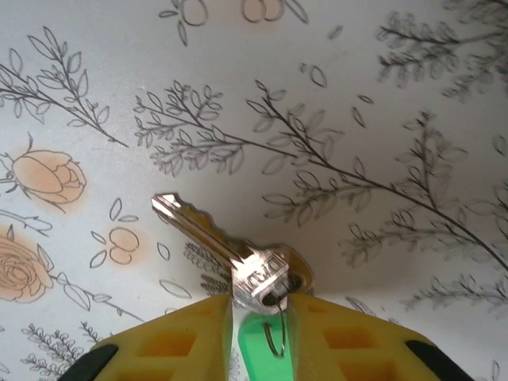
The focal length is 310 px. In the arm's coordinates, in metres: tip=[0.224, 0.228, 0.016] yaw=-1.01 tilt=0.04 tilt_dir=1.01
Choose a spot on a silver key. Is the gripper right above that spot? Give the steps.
Silver key: pixel (209, 232)
Where the gripper would land: (260, 293)
Offset right in the picture ≈ -0.015 m
Offset up in the picture ≈ 0.023 m
Picture right, in the arm's axes = (cos(yaw), sin(yaw)) = (cos(-1.01), sin(-1.01)) = (0.532, -0.847)
Picture up, in the arm's axes = (-sin(yaw), cos(yaw)) = (0.847, 0.532)
Move = offset right × picture right + offset up × picture up = -0.015 × (0.532, -0.847) + 0.023 × (0.847, 0.532) = (0.012, 0.025) m
Target = tip + move = (0.224, 0.228) + (0.012, 0.025) = (0.236, 0.253) m
Length of the move = √(0.012² + 0.025²) = 0.028 m
Lined up (within 0.02 m)? 0.028 ≥ 0.02, so no
